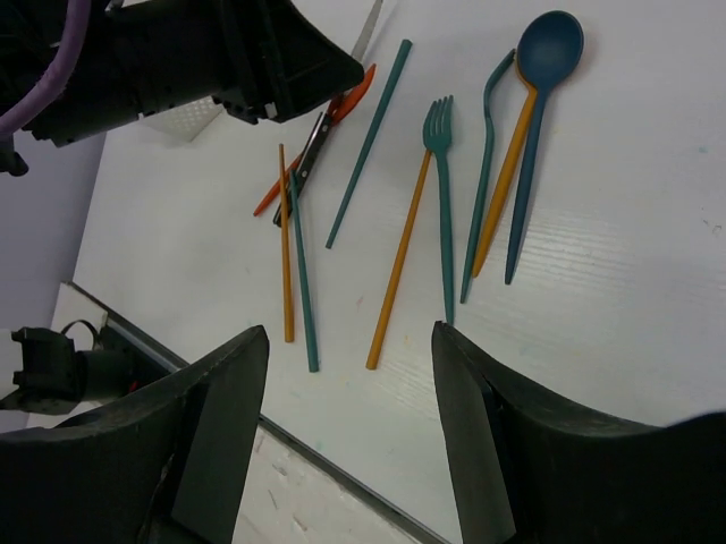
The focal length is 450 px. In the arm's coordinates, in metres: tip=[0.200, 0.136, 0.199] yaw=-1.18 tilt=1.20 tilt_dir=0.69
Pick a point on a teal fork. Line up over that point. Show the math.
Teal fork: pixel (438, 118)
Spot straight below the gripper: (527, 351)
Gap right in the image ≈ -0.043 m
Gap up in the image ≈ 0.174 m
Image right, in the arm's axes = (cos(yaw), sin(yaw)) = (cos(-1.18), sin(-1.18)) = (0.381, -0.925)
Image up, in the arm's axes = (-sin(yaw), cos(yaw)) = (0.925, 0.381)
Move = gap right × image right + gap up × image up = -0.043 × (0.381, -0.925) + 0.174 × (0.925, 0.381) = (0.145, 0.106) m
New position = tip + move = (0.200, 0.136) + (0.145, 0.106) = (0.345, 0.242) m
Distance to move = √(0.145² + 0.106²) = 0.180 m
Lined up already (within 0.02 m)? 0.180 ≥ 0.02, so no
